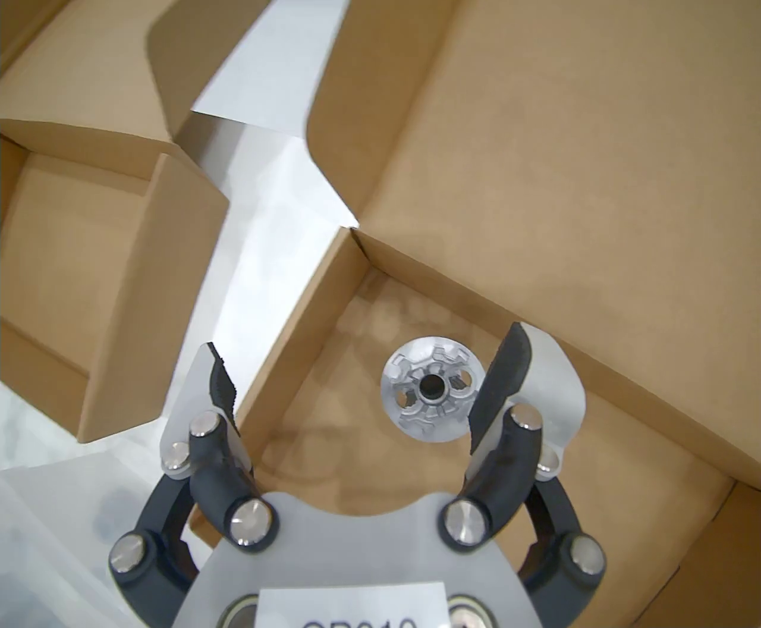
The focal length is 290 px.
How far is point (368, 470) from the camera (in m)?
0.21
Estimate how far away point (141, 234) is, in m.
0.18
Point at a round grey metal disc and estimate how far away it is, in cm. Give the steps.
Pixel: (431, 380)
Opposite edges: (415, 437), (444, 337)
Size in pixels = sqrt((444 - 415)^2 + (437 - 337)^2) = 104 px
Physical size ≈ 5.8 cm
Depth = focal length * physical size / size in pixels = 290 * 5.8 / 104 = 16.2 cm
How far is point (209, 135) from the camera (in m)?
0.26
